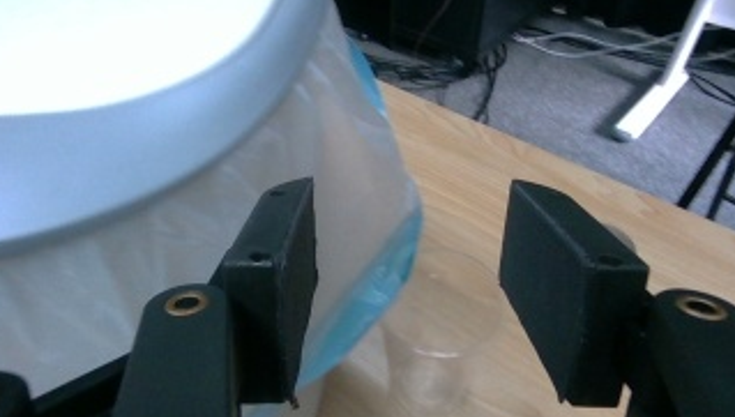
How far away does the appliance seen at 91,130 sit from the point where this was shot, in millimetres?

I'd say 112 mm.

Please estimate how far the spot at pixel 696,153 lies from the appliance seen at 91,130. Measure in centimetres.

They're about 169.7 cm apart.

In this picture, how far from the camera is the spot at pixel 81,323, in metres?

It's 0.113 m away.

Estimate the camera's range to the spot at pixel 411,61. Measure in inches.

The depth is 70.1 in.

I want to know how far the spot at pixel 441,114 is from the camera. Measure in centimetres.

The camera is 56.0 cm from the spot at pixel 441,114.

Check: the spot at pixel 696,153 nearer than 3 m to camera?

Yes.

